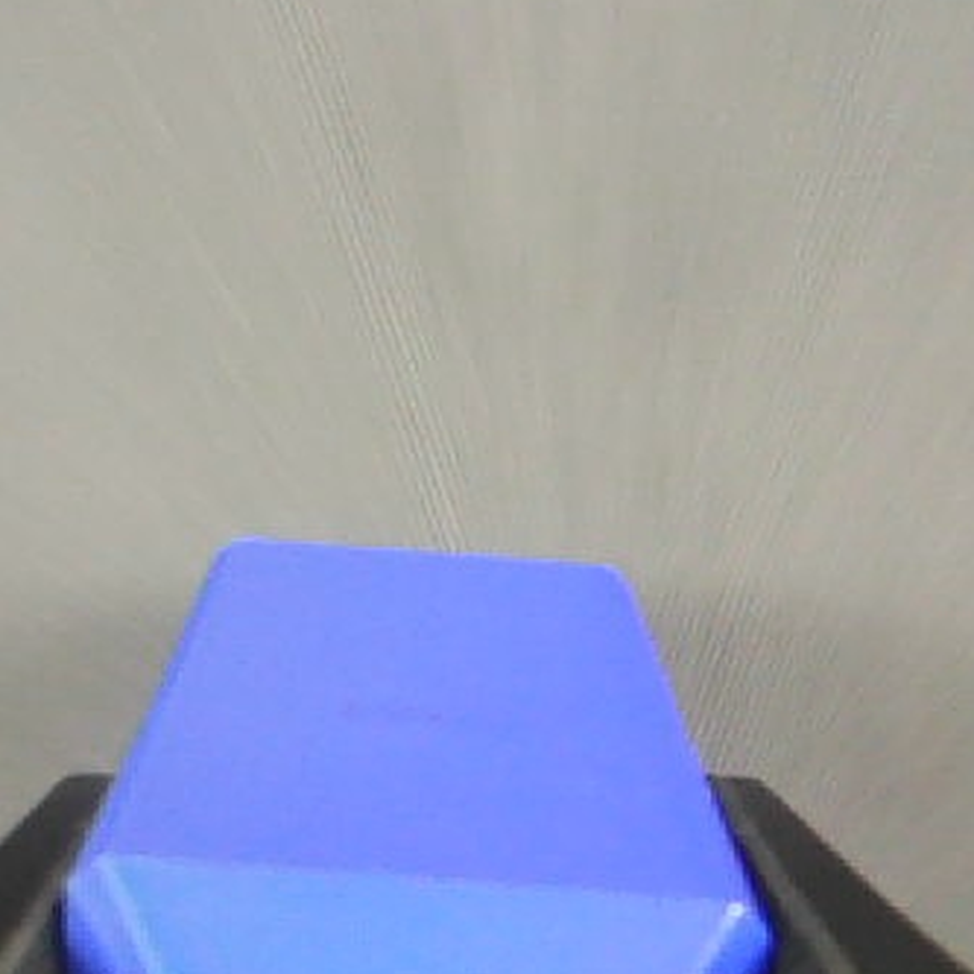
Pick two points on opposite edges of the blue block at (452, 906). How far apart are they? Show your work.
True span ≈ 4.4 cm
Opposite edges: (65, 906), (756, 906)
Apparent span = 756 - 65 = 691 px
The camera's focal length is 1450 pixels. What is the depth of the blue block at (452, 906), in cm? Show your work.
Depth = focal length · true span / apparent span = 1450 · 4.4 / 691 = 9.2 cm
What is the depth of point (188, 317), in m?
0.230
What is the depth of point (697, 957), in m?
0.093
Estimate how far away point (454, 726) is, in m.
0.114
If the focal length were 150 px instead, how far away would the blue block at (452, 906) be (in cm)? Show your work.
Depth = focal length · true span / apparent span = 150 · 4.4 / 691 = 1.0 cm
